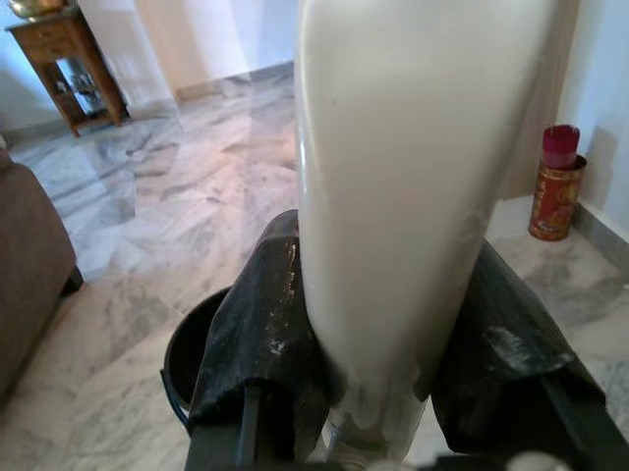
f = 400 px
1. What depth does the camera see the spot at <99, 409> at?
I'd estimate 98.1cm.
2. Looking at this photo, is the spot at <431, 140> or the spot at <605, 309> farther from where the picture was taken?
It's the spot at <605, 309>.
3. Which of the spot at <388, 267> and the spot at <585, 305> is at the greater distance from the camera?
I'd go with the spot at <585, 305>.
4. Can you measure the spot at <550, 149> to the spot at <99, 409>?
My estimate is 126.9cm.
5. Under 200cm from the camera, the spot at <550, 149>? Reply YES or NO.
YES.
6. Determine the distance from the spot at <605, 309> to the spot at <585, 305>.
About 3.9cm, straight-line.
